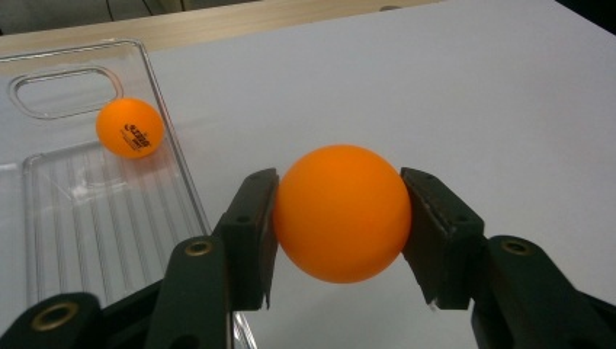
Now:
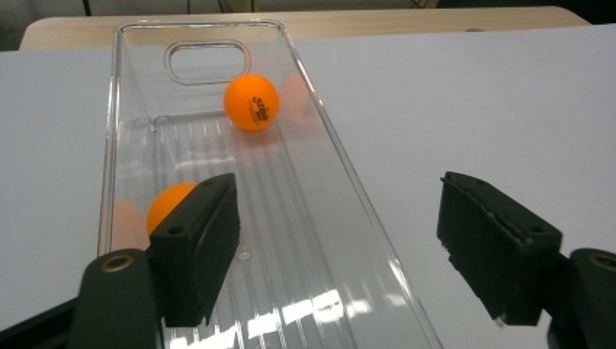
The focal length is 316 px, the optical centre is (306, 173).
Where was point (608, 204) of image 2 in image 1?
[504, 174]
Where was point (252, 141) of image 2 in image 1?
[140, 168]
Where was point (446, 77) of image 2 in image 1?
[352, 65]
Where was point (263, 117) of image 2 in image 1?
[143, 143]
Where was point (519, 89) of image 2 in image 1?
[425, 67]
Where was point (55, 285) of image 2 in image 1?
out of view
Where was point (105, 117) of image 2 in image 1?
out of view
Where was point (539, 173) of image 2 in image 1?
[442, 154]
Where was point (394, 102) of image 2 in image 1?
[297, 100]
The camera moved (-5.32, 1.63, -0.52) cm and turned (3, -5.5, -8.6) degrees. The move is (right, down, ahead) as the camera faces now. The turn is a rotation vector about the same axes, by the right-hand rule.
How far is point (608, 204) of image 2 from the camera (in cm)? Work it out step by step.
Match in image 1: (504, 174)
Lens distortion: small
Without the rotation = (504, 174) rotated by (-3, 5.5, 8.6) degrees = (546, 225)
Disparity in x = 546 − 608 = -62 px
Pixels from centre = 546 − 306 = 240 px
Depth = (focal length × move right − pixels from centre × move ahead) / disparity = (316 × (-5.32) − 240 × (-0.52)) / (-62) = (-1681.12 − (-124.8)) / (-62) = -1556.32 / (-62) = 25.1 cm
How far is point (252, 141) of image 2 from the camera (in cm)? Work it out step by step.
Match in image 1: (140, 168)
Lens distortion: small
Without the rotation = (140, 168) rotated by (-3, 5.5, 8.6) degrees = (178, 163)
Disparity in x = 178 − 252 = -74 px
Pixels from centre = 178 − 306 = -128 px
Depth = (focal length × move right − pixels from centre × move ahead) / disparity = (316 × (-5.32) − (-128) × (-0.52)) / (-74) = (-1681.12 − 66.56) / (-74) = -1747.68 / (-74) = 23.6 cm
